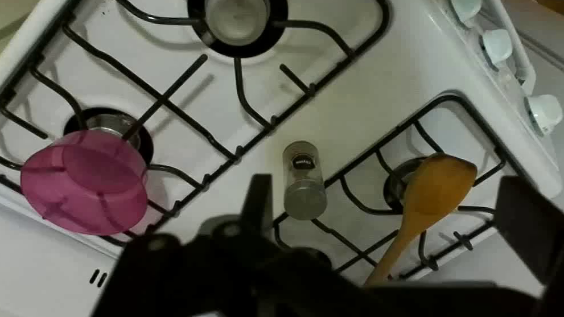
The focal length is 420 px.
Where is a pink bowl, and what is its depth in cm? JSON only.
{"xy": [86, 184], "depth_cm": 43.3}
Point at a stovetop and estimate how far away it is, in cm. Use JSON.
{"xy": [358, 95], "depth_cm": 45.7}
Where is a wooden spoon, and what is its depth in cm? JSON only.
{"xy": [429, 195], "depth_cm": 48.7}
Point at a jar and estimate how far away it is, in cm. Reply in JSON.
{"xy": [304, 181], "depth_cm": 41.9}
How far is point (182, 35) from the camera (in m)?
0.421
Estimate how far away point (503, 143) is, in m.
0.517
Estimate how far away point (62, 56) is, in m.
0.431
